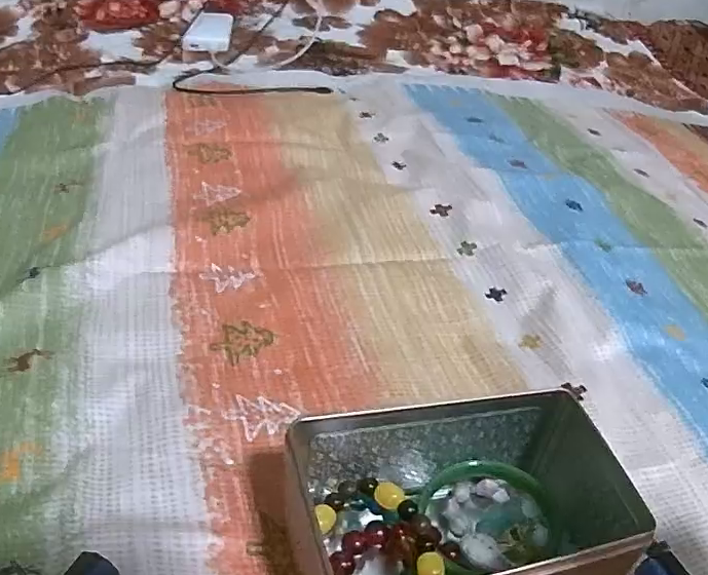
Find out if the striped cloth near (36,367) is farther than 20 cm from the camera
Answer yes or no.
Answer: Yes.
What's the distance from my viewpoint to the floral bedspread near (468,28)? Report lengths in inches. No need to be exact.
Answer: 41 in.
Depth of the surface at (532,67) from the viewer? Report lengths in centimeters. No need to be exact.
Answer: 100 cm.
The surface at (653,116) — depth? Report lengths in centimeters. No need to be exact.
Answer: 96 cm.
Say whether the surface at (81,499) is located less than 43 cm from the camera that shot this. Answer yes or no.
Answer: Yes.
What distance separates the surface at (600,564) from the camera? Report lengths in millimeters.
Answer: 221 mm.
